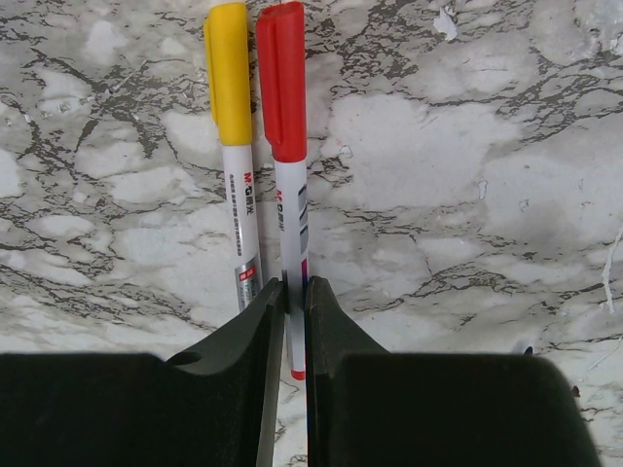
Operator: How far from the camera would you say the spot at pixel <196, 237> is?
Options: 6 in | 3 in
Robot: 6 in
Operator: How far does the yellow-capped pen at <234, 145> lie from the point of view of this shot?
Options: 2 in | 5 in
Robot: 5 in
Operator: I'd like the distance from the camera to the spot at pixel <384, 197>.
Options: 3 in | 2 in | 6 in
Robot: 6 in
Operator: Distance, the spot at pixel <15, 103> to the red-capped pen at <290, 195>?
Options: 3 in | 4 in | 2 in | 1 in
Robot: 4 in
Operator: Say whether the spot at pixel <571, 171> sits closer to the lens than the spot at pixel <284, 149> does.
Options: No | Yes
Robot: No
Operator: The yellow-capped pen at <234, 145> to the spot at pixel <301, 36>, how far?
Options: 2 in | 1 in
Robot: 2 in
